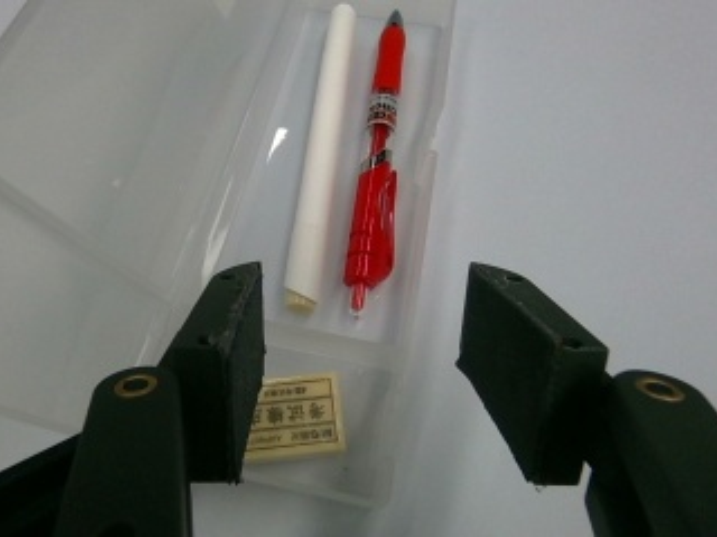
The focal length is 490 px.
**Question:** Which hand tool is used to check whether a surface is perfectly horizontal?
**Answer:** A spirit level

**Question:** How much distance separates the camera from the red pen at x=375, y=191?
**Answer:** 17.8 centimetres

**Question:** how far away is the spot at pixel x=507, y=350 from the camera in this shot
**Answer:** 8.7 centimetres

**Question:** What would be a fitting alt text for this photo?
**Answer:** A robot gripper hovers over an open, see-through case holding a few stationery items.

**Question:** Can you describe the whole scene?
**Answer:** An open, translucent plastic case sits on a pale surface. Inside are a red pen, a slim white stick-like item and a cream block printed with dark characters. Two dark gripper jaws reach in from the bottom of the view.

**Question:** distance camera the white stick at x=319, y=157
**Answer:** 18.3 centimetres

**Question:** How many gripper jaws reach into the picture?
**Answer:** Two

**Question:** Checking: how far is the labelled eraser at x=294, y=417 from my camera right now?
**Answer:** 13.8 centimetres

